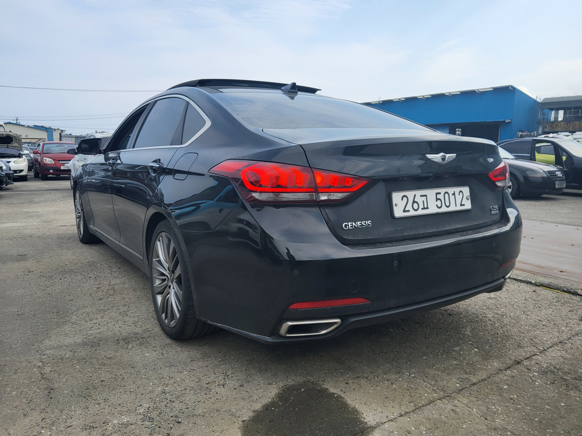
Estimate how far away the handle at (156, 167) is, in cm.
227.5
